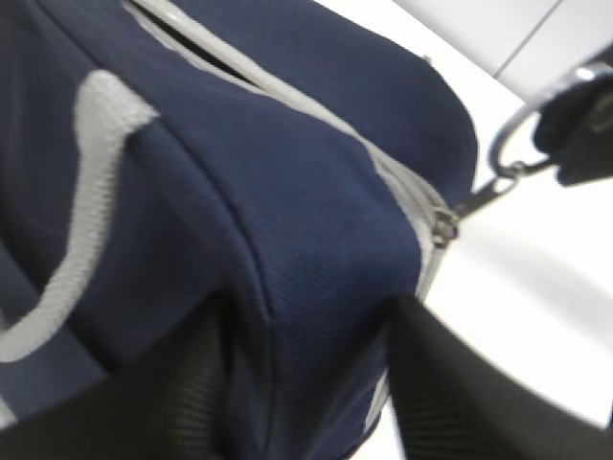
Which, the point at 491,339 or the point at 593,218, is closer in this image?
the point at 491,339

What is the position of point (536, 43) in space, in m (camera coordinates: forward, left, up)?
(0.626, -0.303, 0.224)

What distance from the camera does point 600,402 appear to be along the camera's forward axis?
0.383 meters

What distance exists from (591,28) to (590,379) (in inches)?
16.74

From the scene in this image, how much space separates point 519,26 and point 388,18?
173mm

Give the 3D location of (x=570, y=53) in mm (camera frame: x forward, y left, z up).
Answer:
(608, -337, 206)

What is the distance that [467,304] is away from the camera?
397mm

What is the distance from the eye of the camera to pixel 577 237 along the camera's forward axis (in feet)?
1.625

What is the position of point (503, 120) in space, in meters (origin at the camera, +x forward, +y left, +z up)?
(0.594, -0.246, 0.118)

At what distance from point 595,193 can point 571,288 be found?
0.166 meters

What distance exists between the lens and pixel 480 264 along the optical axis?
16.83 inches

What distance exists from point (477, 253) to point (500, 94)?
0.296 meters

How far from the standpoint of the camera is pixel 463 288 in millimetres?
404

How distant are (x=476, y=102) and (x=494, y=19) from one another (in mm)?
131

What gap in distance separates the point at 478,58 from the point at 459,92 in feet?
0.360

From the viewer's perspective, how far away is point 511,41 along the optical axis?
641 millimetres

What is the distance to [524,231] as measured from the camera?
1.555 feet

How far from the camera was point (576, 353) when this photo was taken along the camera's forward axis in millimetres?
404

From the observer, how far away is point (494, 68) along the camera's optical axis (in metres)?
0.672

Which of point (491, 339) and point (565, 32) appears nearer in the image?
point (491, 339)
